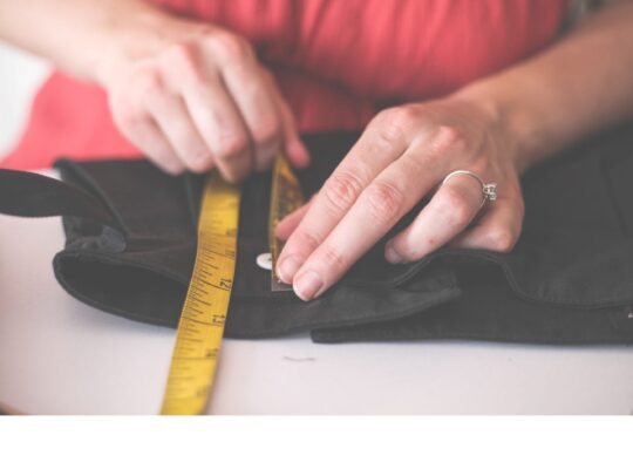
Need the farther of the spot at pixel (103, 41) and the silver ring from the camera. the spot at pixel (103, 41)
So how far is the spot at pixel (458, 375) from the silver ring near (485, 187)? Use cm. about 9.0 cm
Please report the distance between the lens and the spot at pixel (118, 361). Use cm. about 38.4 cm
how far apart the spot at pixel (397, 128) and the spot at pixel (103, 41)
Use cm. about 15.7 cm
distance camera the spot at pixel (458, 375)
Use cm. about 38.8 cm
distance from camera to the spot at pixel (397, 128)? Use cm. about 44.7 cm
